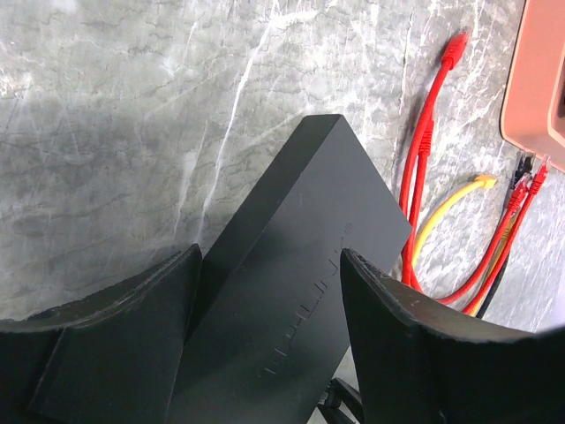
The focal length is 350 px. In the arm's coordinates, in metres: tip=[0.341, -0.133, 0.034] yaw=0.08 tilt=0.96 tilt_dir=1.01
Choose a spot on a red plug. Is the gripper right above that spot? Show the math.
Red plug: pixel (454, 52)
Spot straight below the gripper: (267, 255)
Error right in the picture: about 0.166 m
Error up in the picture: about 0.116 m
Picture right, in the arm's axes = (cos(yaw), sin(yaw)) = (cos(0.08), sin(0.08)) = (0.997, 0.080)
Picture up, in the arm's axes = (-sin(yaw), cos(yaw)) = (-0.080, 0.997)
Move = error right * picture right + error up * picture up = 0.166 * (0.997, 0.080) + 0.116 * (-0.080, 0.997) = (0.156, 0.129) m
New position = tip + move = (0.341, -0.133) + (0.156, 0.129) = (0.497, -0.004) m
Length of the move = sqrt(0.156^2 + 0.129^2) = 0.202 m
Lined up (within 0.02 m)? 0.202 >= 0.02, so no
